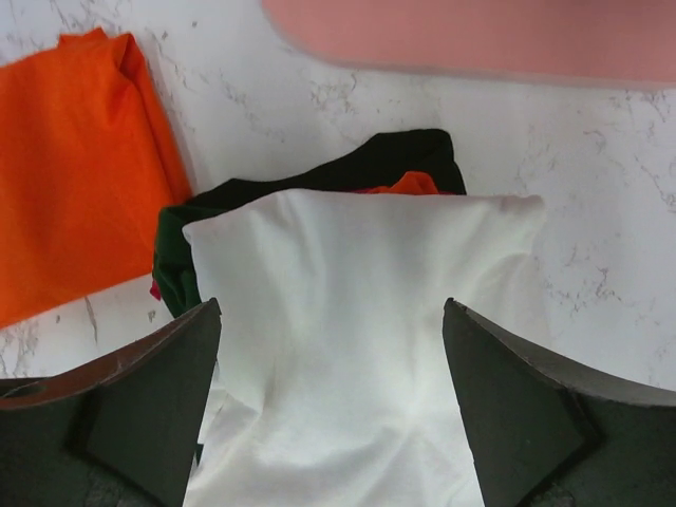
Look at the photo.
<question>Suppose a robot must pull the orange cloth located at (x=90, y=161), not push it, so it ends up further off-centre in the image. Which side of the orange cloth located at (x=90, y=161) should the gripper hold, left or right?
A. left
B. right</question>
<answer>A</answer>
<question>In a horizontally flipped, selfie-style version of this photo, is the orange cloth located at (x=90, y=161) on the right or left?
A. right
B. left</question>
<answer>A</answer>
